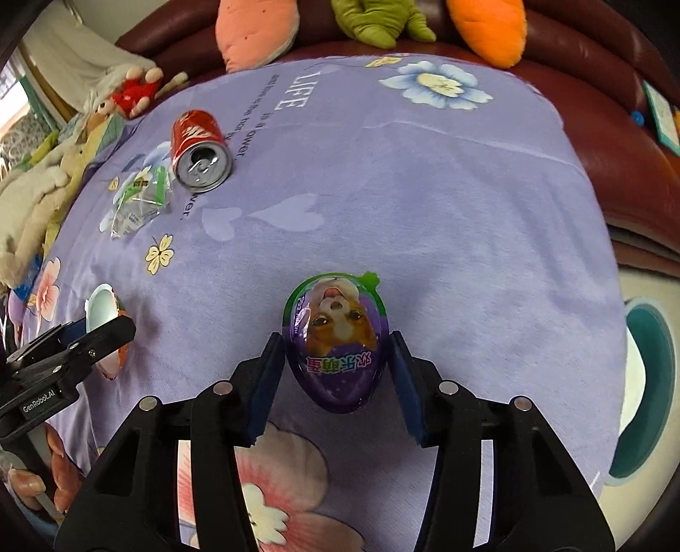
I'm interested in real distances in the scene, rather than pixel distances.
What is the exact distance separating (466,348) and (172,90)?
1.171 metres

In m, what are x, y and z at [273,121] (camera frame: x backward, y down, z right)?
(-0.254, -0.171, -0.069)

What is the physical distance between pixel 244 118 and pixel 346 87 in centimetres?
13.2

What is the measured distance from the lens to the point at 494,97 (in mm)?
220

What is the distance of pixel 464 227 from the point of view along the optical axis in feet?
0.514

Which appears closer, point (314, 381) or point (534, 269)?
point (314, 381)

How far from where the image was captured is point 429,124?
20.6cm

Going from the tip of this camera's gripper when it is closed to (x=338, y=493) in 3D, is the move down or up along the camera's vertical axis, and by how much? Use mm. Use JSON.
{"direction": "down", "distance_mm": 85}

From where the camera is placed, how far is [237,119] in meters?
0.274

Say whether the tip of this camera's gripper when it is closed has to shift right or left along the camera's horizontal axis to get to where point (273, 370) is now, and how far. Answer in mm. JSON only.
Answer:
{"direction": "left", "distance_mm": 25}

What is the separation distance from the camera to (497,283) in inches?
5.43

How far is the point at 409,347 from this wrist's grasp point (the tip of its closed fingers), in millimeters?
40

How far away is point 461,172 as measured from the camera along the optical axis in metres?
0.176

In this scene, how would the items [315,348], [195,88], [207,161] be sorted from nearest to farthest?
[315,348] < [207,161] < [195,88]

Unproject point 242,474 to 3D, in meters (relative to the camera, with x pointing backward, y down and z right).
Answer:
(-0.118, 0.122, -0.057)

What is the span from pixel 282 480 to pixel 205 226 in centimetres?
20.1

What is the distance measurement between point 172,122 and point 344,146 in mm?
359

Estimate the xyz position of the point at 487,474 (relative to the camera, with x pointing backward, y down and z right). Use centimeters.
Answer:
(-9.4, 11.1, 8.4)

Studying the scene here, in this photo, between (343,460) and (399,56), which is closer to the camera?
(343,460)

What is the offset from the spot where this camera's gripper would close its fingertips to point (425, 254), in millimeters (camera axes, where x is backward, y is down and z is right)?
(-26, -48, 54)

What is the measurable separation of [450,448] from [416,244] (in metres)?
0.128

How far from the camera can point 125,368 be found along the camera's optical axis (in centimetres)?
16.1

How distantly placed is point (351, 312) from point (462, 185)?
0.135m

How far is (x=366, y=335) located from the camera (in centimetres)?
10.5

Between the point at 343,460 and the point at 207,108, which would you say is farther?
the point at 207,108

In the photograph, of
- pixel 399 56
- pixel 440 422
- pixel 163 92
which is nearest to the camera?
pixel 440 422

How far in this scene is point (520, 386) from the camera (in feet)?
0.365
